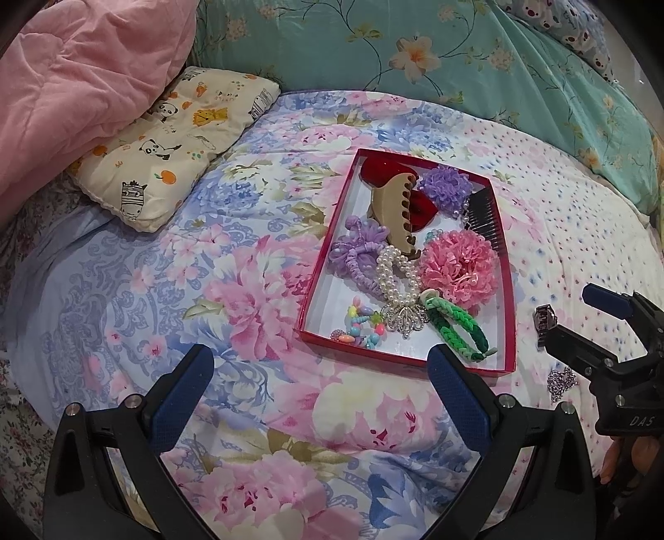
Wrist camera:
Looking through the camera, the surface at (213, 261) is about 11.2 inches away.
The direct distance between the surface at (524, 247) and the surface at (268, 244) works out to 13.8 inches.
The surface at (268, 244) lies at roughly 11.4 inches from the camera.
Between the surface at (272, 320) and the surface at (150, 244), the more distant from the lens is the surface at (150, 244).
